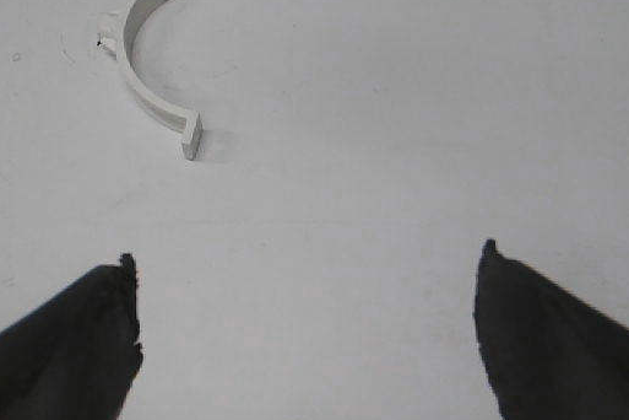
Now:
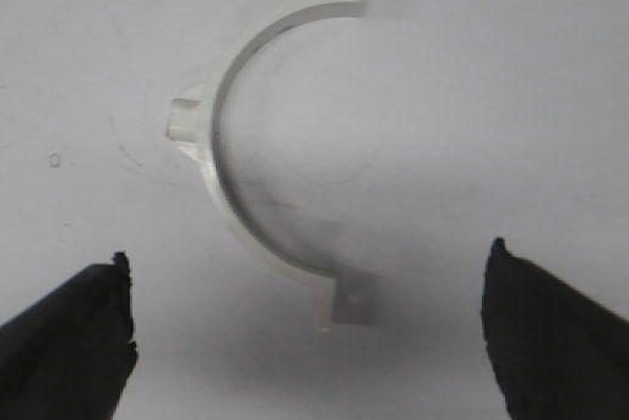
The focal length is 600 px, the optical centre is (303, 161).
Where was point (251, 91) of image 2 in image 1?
[159, 23]
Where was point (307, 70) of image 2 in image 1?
[198, 13]
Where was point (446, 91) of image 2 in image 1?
[291, 28]
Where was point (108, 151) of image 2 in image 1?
[54, 52]
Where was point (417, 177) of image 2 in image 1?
[268, 75]
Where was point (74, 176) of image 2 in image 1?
[27, 65]
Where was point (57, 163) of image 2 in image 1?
[17, 58]
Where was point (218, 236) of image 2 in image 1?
[123, 105]
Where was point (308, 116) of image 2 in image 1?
[196, 38]
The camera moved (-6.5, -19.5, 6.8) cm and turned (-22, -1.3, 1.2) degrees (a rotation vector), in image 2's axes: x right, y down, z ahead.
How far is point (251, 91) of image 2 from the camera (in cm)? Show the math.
Same point in image 1: (159, 23)
Lens distortion: small
Corrected for the turn = (159, 23) rotated by (22, 1.3, -1.2) degrees = (142, -253)
Disparity in y = -253 - 91 = -344 px
Pixels from centre = -253 - 161 = -414 px
Depth = (focal length * move down - pixels from centre * move ahead) / disparity = (600 * (-19.5) - (-414) * 6.8) / (-344) = (-11700 - (-2815.2)) / (-344) = -8884.8 / (-344) = 25.8 cm
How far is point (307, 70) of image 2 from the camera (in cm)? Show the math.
Same point in image 1: (198, 13)
Lens distortion: small
Corrected for the turn = (198, 13) rotated by (22, 1.3, -1.2) degrees = (187, -268)
Disparity in y = -268 - 70 = -338 px
Pixels from centre = -268 - 161 = -429 px
Depth = (focal length * move down - pixels from centre * move ahead) / disparity = (600 * (-19.5) - (-429) * 6.8) / (-338) = (-11700 - (-2917.2)) / (-338) = -8782.8 / (-338) = 26.0 cm
